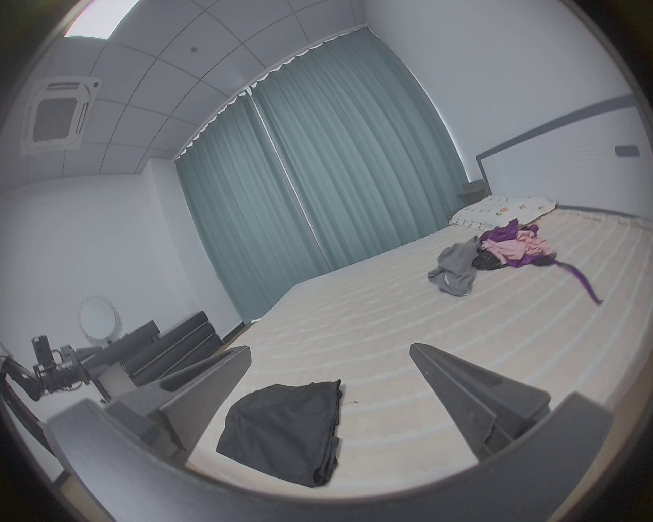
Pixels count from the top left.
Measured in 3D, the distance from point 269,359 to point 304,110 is 7.1 feet.
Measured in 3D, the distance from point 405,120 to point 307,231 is 5.0 feet.
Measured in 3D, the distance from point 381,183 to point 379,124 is 1.9 feet.
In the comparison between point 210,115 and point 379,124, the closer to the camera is point 379,124.
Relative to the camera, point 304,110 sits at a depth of 5.0 feet.
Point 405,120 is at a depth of 4.4 feet.
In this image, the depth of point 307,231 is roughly 6.1 feet.
